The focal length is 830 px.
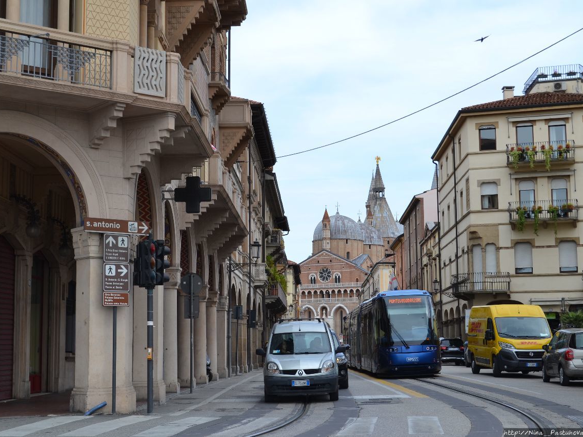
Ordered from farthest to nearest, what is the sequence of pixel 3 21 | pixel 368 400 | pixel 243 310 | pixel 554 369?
pixel 243 310
pixel 554 369
pixel 368 400
pixel 3 21

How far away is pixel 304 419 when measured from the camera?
1411 cm

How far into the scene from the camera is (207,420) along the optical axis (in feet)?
45.6

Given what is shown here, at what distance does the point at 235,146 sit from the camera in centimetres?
3177

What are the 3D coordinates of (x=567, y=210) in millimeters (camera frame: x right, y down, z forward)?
(17002, -505, 50974)

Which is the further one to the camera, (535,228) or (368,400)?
(535,228)

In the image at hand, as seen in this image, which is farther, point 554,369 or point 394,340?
point 394,340

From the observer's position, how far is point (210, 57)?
3033 cm

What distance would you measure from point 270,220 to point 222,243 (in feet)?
124

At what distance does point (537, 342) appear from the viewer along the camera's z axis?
28815 millimetres

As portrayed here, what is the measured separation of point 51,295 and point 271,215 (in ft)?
158

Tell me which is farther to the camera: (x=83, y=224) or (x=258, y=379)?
(x=258, y=379)

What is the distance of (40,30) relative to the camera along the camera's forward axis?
566 inches

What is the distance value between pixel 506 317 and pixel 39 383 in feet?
54.1

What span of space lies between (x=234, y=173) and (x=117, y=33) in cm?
1923

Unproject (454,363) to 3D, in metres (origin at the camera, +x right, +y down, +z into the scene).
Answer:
(10.13, 9.05, 51.52)

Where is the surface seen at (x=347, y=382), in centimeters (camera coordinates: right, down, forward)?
(150, 441, 2229)

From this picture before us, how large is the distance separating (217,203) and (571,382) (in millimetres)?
12037

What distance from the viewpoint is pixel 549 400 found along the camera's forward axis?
16.5 meters

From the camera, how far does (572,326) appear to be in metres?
45.4

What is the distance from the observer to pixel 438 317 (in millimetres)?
69103

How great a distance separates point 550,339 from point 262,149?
27.6 metres

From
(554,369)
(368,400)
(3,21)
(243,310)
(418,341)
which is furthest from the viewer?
(243,310)
